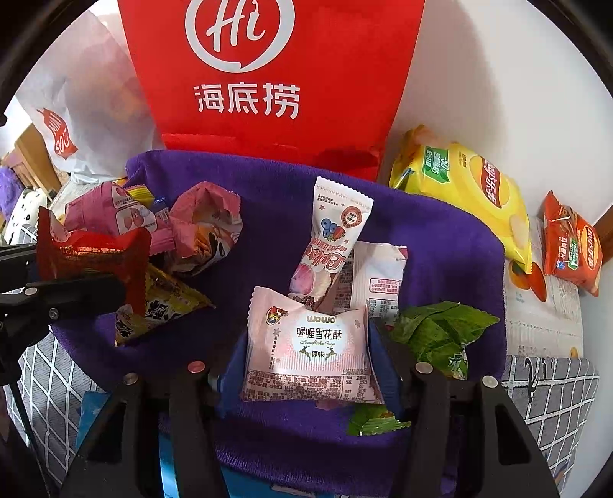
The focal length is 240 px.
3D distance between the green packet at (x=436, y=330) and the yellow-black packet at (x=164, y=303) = 15.2 cm
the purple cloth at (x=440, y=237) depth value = 16.7 cm
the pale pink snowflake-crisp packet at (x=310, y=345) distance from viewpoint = 9.3 cm
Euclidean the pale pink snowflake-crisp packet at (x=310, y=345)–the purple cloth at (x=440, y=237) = 13.8 cm
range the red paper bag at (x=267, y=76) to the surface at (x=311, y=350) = 16.7 cm
